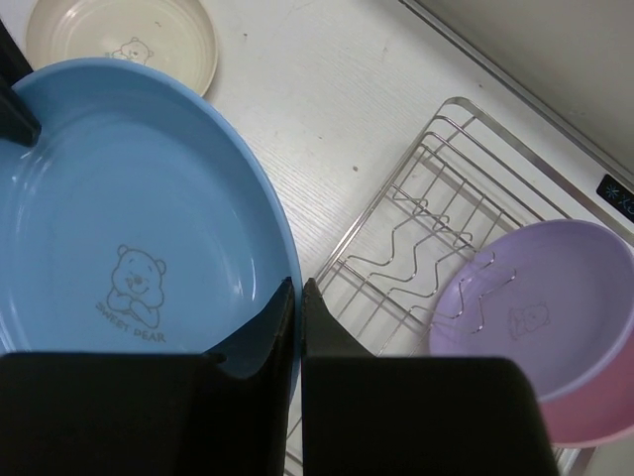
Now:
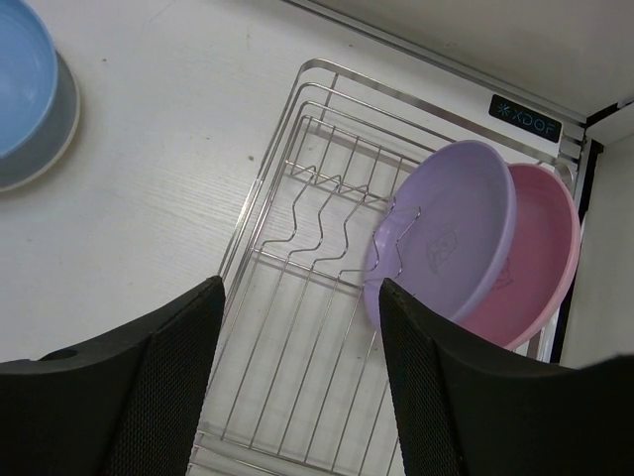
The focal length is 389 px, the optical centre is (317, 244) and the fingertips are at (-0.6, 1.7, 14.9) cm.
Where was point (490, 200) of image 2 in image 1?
[605, 294]
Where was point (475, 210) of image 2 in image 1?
[582, 297]
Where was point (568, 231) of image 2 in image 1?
out of view
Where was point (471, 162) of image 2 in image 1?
[588, 246]
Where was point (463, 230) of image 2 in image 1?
[561, 311]
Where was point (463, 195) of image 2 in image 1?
[568, 276]
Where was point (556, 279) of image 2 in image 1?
out of view
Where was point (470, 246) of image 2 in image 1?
[567, 331]
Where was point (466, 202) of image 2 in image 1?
[571, 285]
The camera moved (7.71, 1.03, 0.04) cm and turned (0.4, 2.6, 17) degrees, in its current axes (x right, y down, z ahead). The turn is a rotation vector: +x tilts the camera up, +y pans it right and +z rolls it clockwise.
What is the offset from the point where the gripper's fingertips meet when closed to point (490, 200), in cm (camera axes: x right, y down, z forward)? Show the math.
Same point in image 1: (605, 294)
Lens distortion: small
Corrected for the turn = (605, 294) rotated by (-0.4, -2.6, -17) degrees = (581, 214)
Disparity in x = 581 - 490 = 91 px
Pixels from centre = 581 - 317 = 264 px
Depth = (focal length × move right - pixels from centre × move ahead) / disparity = (389 × 7.71 - 264 × 0.04) / 91 = (2999.19 - 10.56) / 91 = 2988.63 / 91 = 32.8 cm
Right of the camera ≈ 14.8 cm
Down from the camera ≈ -3.7 cm
From the fingertips = (right, down, depth) - fingertips = (14.8, -3.7, 32.8) - (-0.6, 1.7, 14.9) = (15.4, -5.4, 17.9) cm
Is that point where the fingertips would close? no
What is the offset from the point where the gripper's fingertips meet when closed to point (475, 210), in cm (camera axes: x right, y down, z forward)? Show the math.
Same point in image 1: (582, 297)
Lens distortion: small
Corrected for the turn = (582, 297) rotated by (-0.4, -2.6, -17) degrees = (561, 223)
Disparity in x = 561 - 475 = 86 px
Pixels from centre = 561 - 317 = 244 px
Depth = (focal length × move right - pixels from centre × move ahead) / disparity = (389 × 7.71 - 244 × 0.04) / 86 = (2999.19 - 9.76) / 86 = 2989.43 / 86 = 34.8 cm
Right of the camera ≈ 14.3 cm
Down from the camera ≈ -3.0 cm
From the fingertips = (right, down, depth) - fingertips = (14.3, -3.0, 34.8) - (-0.6, 1.7, 14.9) = (14.9, -4.7, 19.9) cm
Is that point where the fingertips would close? no
